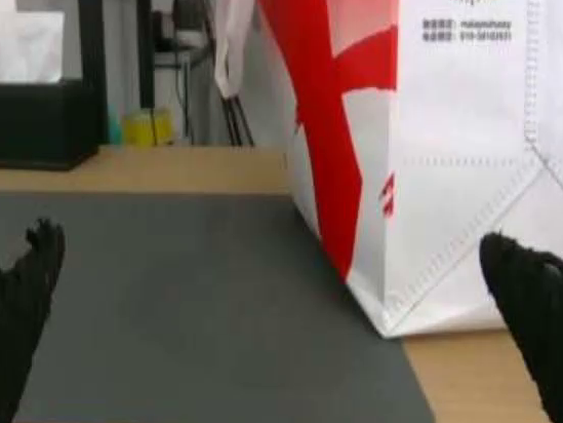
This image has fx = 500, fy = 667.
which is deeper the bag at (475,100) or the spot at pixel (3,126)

The spot at pixel (3,126), by depth.

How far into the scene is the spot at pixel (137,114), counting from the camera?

Maybe 1116 millimeters.

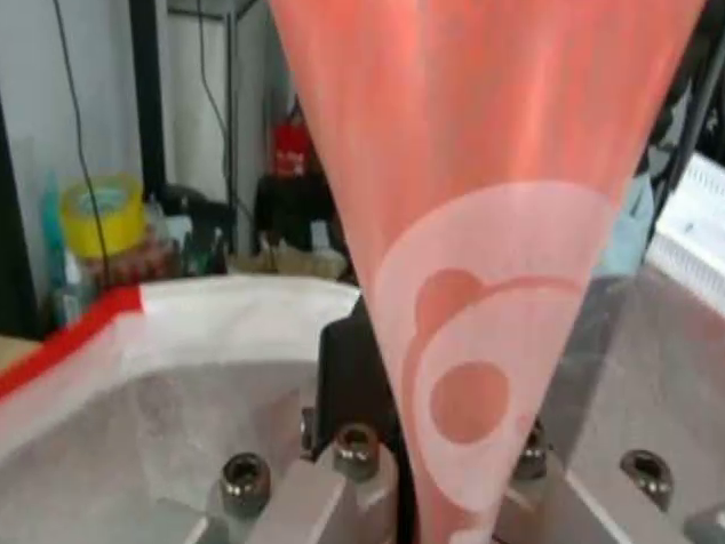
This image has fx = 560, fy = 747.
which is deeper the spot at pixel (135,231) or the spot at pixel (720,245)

The spot at pixel (135,231), by depth.

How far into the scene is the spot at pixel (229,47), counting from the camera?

Maybe 1577 millimeters.

